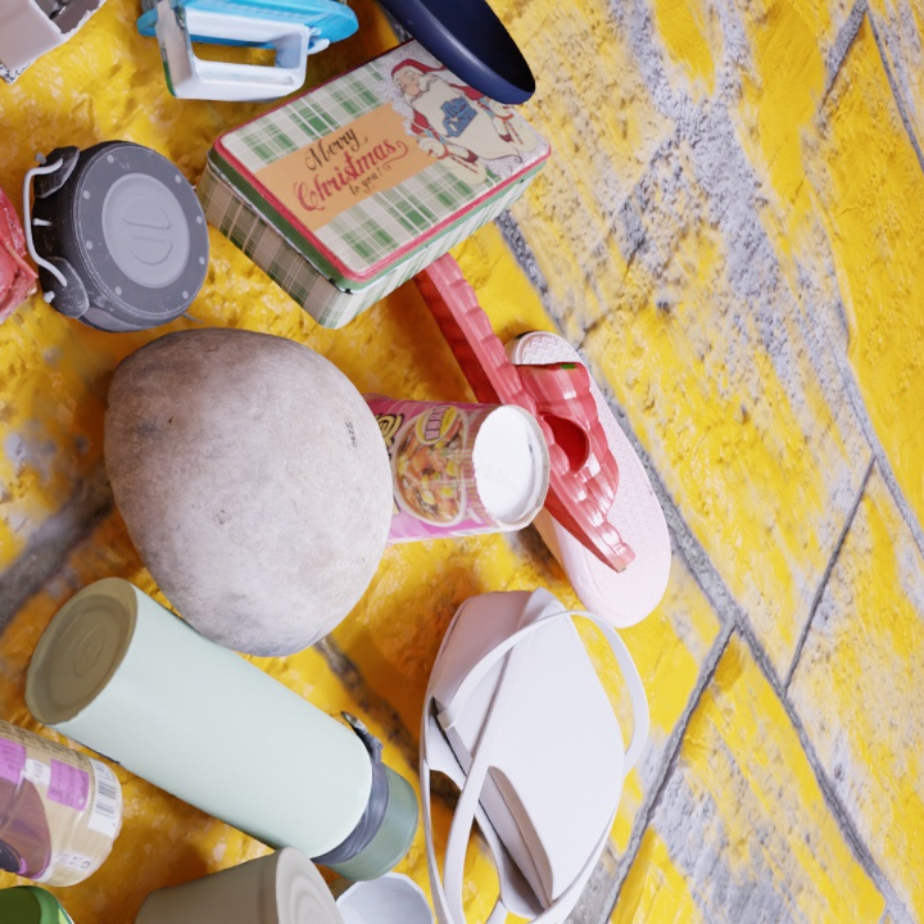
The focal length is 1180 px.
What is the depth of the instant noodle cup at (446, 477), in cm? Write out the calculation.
Edges: (391, 468), (549, 468)
Actual span across the line of sight ~ 9.2 cm
Apparent span = 549 - 391 = 158 px
Depth = focal length * actual span / apparent span = 1180 * 9.2 / 158 = 68.7 cm
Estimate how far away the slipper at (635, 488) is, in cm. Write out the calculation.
Edges: (512, 340), (649, 615)
Actual span across the line of sight ~ 21.5 cm
Apparent span = sqrt((649 - 512)**2 + (615 - 340)**2) = 307 px
Depth = focal length * actual span / apparent span = 1180 * 21.5 / 307 = 82.6 cm
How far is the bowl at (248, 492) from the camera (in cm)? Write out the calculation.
Edges: (246, 329), (246, 654)
Actual span across the line of sight ~ 16.3 cm
Apparent span = 654 - 329 = 325 px
Depth = focal length * actual span / apparent span = 1180 * 16.3 / 325 = 59.2 cm
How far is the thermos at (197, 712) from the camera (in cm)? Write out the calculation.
Edges: (46, 630), (415, 836)
Actual span across the line of sight ~ 21.7 cm
Apparent span = sqrt((415 - 46)**2 + (836 - 630)**2) = 423 px
Depth = focal length * actual span / apparent span = 1180 * 21.7 / 423 = 60.5 cm
